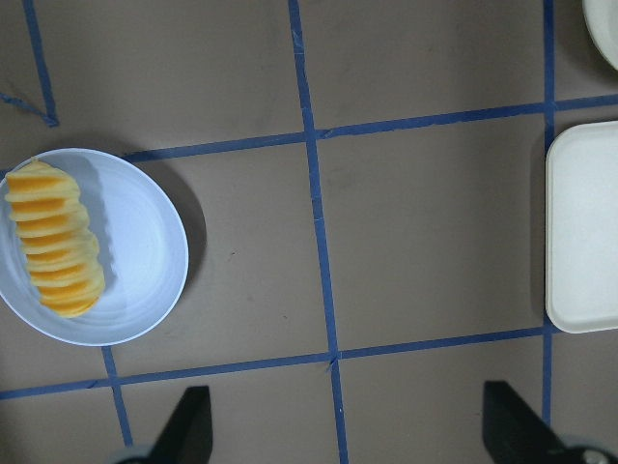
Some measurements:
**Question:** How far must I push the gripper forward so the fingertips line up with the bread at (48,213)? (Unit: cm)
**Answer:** 25.2 centimetres

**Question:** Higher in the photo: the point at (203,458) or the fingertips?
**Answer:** The fingertips

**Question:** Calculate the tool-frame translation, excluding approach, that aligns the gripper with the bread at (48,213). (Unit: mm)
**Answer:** Left: 251 millimetres, up: 47 millimetres

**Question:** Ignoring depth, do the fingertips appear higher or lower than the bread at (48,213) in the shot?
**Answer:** Lower

